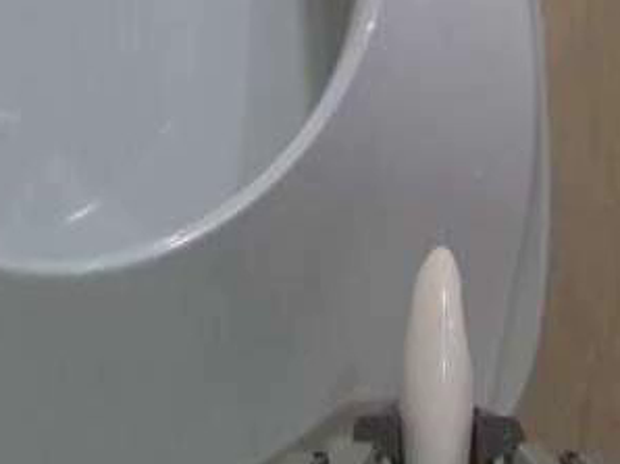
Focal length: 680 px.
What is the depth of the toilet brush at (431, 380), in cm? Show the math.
True size ≈ 1.9 cm
Opposite edges: (402, 380), (473, 380)
Apparent size = 473 - 402 = 71 px
Depth = focal length × true size / apparent size = 680 × 1.9 / 71 = 18.2 cm
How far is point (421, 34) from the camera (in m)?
0.240
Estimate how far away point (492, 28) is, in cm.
26.5
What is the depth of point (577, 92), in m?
0.628
